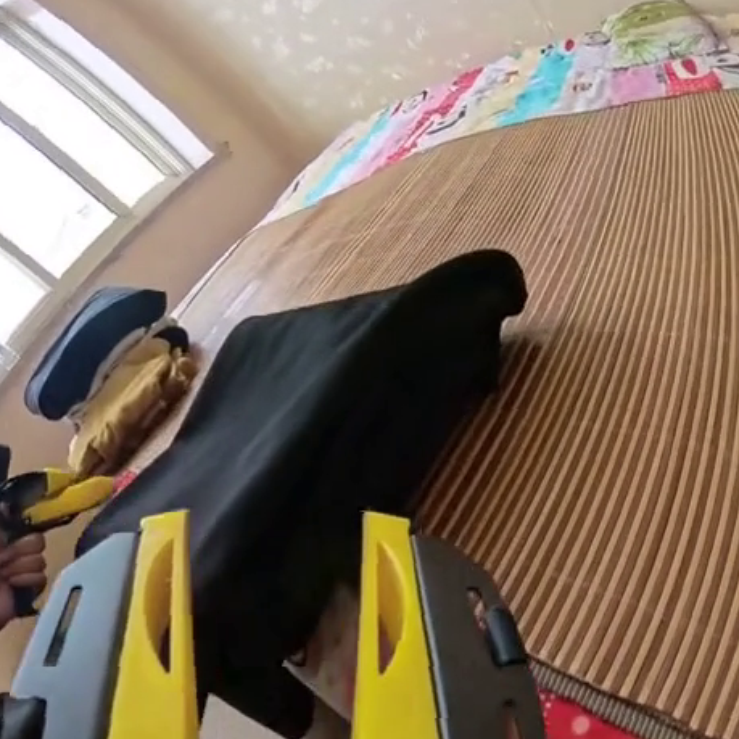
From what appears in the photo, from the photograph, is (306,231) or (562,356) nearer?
(562,356)

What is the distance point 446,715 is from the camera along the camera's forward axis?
5.8cm

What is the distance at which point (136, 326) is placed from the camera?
0.921m

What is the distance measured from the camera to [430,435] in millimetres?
280

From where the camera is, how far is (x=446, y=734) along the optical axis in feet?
0.179

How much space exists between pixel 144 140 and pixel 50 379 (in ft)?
5.547

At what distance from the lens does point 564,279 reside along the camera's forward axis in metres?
0.387

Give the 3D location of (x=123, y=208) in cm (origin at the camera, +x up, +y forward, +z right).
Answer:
(81.2, 188.4, -105.7)

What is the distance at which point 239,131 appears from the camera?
2046 mm

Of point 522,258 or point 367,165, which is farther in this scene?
point 367,165

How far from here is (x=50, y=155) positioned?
1.678 meters

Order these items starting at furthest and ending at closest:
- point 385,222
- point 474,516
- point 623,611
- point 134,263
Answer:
point 134,263 → point 385,222 → point 474,516 → point 623,611

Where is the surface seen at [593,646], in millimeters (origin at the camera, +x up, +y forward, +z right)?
(-113, 169, 109)

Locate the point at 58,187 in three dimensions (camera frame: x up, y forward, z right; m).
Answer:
(0.930, 1.710, -1.292)

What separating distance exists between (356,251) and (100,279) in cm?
138.0

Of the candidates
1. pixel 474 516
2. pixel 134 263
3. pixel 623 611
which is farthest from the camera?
pixel 134 263

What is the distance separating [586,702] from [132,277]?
6.411ft

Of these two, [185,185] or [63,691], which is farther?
[185,185]

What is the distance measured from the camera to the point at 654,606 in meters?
0.170

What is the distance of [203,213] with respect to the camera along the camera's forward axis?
75.71 inches

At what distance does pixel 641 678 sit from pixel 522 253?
39.0cm

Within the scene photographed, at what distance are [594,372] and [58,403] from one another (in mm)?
963

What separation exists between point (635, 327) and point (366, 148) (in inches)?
50.30
